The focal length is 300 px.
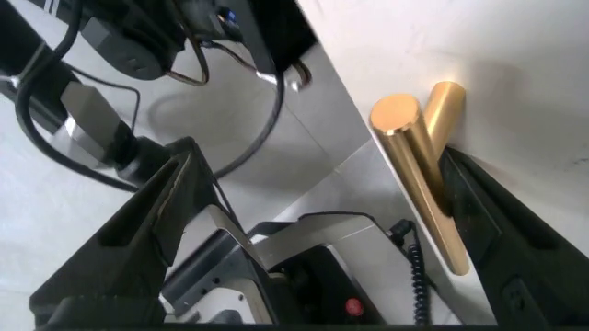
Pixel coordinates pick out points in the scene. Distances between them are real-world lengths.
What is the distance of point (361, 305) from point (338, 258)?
0.099 metres

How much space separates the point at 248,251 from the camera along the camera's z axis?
0.461 metres

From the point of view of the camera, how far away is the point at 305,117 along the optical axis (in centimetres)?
77.9

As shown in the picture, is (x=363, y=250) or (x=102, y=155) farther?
(x=363, y=250)

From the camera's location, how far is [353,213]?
26.62 inches

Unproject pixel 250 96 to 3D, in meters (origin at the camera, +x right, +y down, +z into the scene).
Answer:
(-0.095, -0.156, 0.687)

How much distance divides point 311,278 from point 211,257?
26.2 cm

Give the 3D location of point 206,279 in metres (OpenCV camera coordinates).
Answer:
(-0.129, 0.173, 0.450)

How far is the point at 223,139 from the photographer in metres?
0.738

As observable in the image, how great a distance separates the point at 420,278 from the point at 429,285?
0.079 ft

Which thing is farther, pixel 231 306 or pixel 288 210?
pixel 288 210

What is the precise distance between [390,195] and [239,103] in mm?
461

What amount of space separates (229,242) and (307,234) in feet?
0.895

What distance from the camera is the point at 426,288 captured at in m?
0.551

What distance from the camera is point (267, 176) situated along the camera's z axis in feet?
2.824

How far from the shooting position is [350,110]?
0.823m

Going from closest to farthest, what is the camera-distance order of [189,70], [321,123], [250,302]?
1. [250,302]
2. [189,70]
3. [321,123]

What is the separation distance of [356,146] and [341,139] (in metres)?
0.069

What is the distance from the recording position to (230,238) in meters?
0.453

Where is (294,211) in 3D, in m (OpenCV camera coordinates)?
(0.004, 0.152, 0.968)

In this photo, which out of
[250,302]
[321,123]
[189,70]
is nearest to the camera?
[250,302]

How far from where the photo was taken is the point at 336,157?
0.915 metres

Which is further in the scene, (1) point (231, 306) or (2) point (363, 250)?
(2) point (363, 250)
